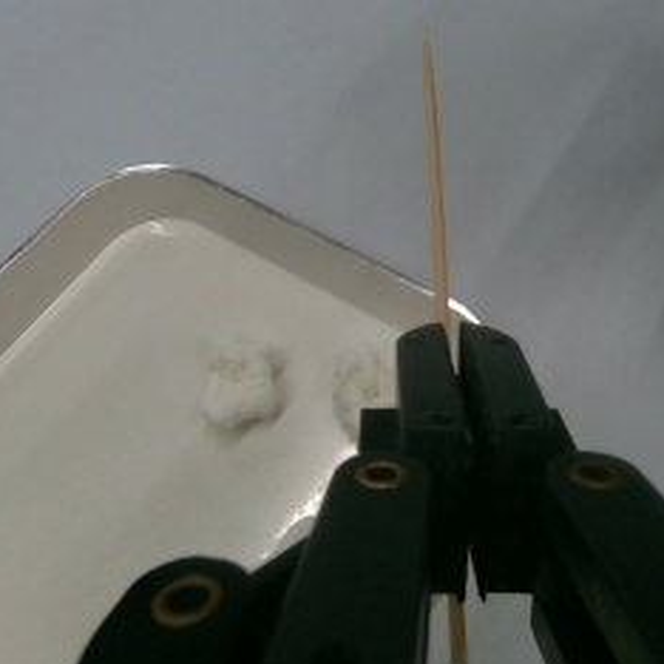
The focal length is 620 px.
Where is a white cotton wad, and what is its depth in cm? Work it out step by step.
Pixel: (239, 401)
Opposite edges: (209, 382), (277, 386)
Apparent span = √((277 - 209)² + (386 - 382)²) = 68 px
Actual span ≈ 2.0 cm
Depth = focal length · actual span / apparent span = 620 · 2.0 / 68 = 18.2 cm
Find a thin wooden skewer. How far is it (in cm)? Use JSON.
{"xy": [435, 234], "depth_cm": 19.9}
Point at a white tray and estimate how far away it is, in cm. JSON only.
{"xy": [26, 472], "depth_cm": 16.8}
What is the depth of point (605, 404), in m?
0.174
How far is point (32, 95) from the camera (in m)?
0.239
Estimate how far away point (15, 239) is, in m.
0.207
